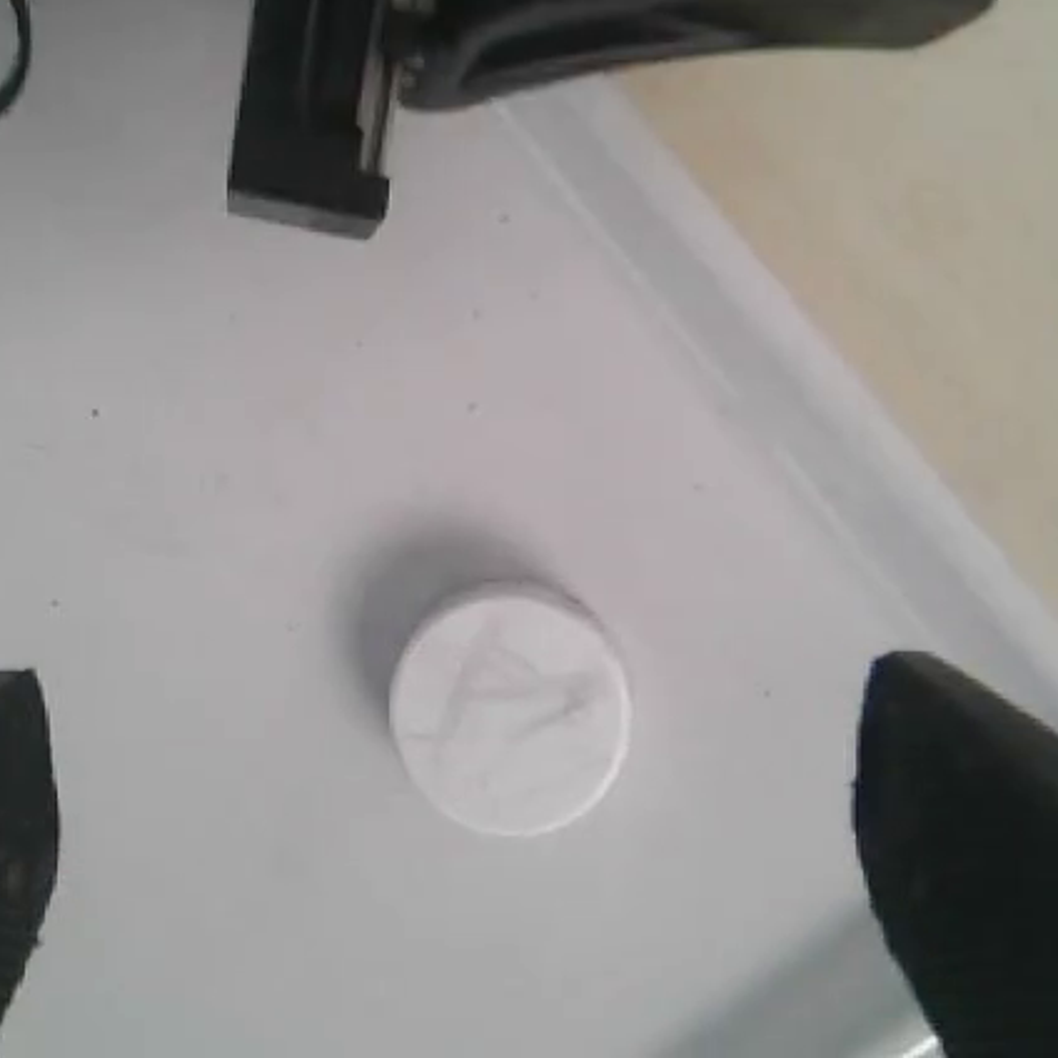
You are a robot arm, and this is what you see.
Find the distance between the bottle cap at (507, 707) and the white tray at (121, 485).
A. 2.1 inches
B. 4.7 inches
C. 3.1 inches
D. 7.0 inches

C

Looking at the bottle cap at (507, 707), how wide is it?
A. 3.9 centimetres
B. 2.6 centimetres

A

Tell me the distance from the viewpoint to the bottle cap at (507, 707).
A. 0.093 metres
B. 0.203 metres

B

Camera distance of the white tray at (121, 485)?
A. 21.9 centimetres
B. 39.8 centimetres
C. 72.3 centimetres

A

